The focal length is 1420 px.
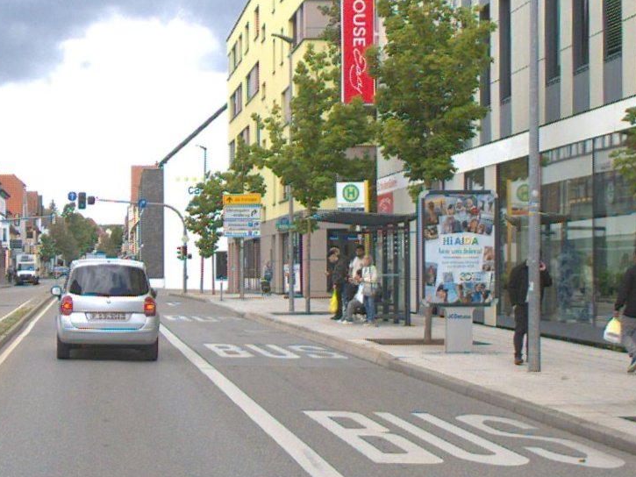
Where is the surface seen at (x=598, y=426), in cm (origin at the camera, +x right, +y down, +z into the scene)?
(262, 169, 1376)

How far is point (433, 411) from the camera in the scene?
15679mm

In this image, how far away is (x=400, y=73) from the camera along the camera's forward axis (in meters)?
26.4

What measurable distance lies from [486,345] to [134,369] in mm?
7202

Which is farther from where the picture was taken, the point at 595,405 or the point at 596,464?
the point at 595,405

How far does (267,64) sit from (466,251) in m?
50.2

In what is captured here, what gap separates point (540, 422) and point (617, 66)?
1112 cm

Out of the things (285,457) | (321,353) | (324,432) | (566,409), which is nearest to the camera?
(285,457)

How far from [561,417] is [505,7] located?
59.1 ft

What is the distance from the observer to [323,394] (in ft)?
56.7

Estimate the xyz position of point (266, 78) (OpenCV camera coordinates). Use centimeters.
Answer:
(-269, -789, 7355)

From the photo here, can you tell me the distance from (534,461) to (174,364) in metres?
10.9

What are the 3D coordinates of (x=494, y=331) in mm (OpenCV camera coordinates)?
(3509, 1792, 29109)

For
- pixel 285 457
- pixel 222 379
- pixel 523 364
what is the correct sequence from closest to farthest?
pixel 285 457 < pixel 222 379 < pixel 523 364

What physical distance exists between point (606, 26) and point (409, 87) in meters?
3.58

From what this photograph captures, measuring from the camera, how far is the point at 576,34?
26.7 m

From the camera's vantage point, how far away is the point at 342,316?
34028mm

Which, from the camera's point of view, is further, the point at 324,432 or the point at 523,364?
the point at 523,364

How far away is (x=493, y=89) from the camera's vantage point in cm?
3185

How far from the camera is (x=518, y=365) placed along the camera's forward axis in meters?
21.0

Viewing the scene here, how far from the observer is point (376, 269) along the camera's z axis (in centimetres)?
3271

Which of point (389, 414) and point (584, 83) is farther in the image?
point (584, 83)

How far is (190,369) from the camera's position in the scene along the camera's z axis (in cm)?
2057
